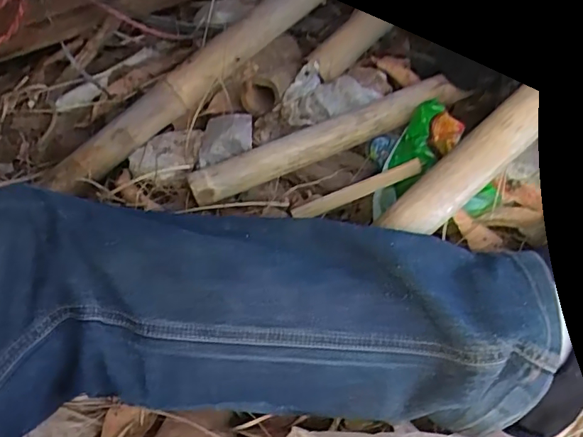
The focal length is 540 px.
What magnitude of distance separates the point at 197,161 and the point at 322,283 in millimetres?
299

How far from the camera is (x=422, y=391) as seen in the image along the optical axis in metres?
0.40

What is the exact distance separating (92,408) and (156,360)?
0.363ft

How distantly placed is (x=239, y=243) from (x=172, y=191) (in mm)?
202

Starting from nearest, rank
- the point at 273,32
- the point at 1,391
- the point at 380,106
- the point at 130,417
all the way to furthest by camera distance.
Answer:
1. the point at 1,391
2. the point at 130,417
3. the point at 380,106
4. the point at 273,32

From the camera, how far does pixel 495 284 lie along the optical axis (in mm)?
417

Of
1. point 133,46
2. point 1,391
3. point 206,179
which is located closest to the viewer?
point 1,391

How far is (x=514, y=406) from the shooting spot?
39.5 centimetres

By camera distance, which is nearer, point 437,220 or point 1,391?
point 1,391

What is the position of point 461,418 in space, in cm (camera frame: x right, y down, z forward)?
(12.8, 15.1, 40.9)

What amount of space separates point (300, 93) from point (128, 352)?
42.9cm

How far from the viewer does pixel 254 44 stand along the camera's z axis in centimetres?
72.9

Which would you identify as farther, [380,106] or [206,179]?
[380,106]

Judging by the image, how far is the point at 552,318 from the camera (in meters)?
0.40

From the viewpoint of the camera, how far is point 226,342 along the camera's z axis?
1.222 feet

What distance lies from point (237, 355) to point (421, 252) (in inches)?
6.60

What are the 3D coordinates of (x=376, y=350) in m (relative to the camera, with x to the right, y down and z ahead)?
(0.061, 0.096, 0.393)

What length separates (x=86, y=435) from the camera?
0.43 m

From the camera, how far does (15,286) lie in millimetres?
346

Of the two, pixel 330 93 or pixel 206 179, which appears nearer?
pixel 206 179

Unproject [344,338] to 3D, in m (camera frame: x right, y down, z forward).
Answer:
(0.038, 0.086, 0.389)

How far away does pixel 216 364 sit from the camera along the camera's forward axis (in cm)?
37.1

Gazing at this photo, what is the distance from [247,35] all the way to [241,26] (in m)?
0.02
